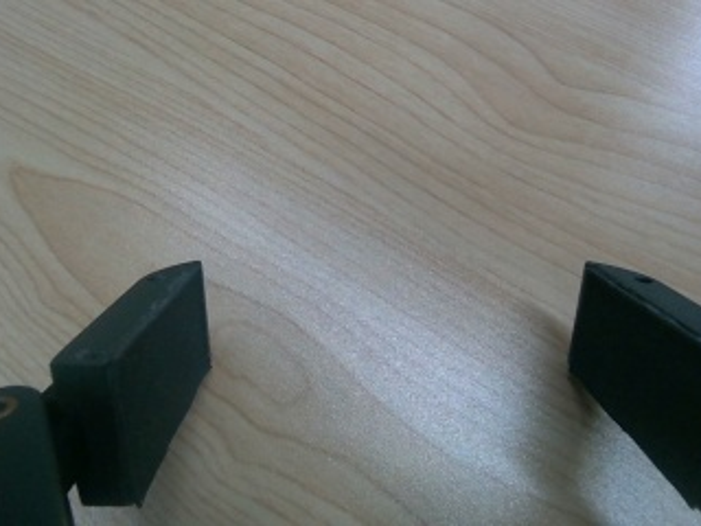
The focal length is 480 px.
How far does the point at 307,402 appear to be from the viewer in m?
0.10

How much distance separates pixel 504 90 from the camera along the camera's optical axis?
0.468 ft

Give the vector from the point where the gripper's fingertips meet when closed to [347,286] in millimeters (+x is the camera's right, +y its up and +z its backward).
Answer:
(-9, 1, 1)

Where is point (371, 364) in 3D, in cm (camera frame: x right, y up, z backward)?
(0.4, -2.2, -10.2)

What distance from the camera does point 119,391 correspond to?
0.198ft

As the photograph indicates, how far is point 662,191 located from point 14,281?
164mm

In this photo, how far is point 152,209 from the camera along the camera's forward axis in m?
0.12

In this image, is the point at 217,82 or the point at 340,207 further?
the point at 217,82

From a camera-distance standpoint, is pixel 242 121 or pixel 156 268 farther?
pixel 242 121

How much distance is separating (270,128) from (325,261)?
4.6cm

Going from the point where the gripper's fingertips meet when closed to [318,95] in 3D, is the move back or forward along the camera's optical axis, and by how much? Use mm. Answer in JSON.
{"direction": "forward", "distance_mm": 29}

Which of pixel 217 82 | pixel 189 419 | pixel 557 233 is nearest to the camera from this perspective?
pixel 189 419

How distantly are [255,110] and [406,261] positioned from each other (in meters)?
0.07

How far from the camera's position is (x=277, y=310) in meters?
0.11

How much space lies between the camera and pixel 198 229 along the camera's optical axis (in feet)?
0.39

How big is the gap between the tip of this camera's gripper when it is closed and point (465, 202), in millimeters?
32

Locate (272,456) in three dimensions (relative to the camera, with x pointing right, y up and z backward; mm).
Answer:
(-15, -38, -94)

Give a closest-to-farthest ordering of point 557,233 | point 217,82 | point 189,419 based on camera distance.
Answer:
point 189,419
point 557,233
point 217,82

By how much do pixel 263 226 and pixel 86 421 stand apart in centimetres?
6.7

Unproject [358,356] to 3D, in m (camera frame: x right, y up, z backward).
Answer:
(0.002, -0.020, -0.103)

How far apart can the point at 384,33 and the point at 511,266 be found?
0.297ft

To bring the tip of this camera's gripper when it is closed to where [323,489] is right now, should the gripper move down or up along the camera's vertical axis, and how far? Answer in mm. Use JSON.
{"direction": "down", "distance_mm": 37}

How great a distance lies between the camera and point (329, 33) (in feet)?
0.51

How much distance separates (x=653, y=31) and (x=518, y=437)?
143 millimetres

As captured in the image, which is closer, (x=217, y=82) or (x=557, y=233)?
(x=557, y=233)

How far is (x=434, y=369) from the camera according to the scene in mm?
102

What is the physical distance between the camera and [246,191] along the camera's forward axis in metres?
0.12
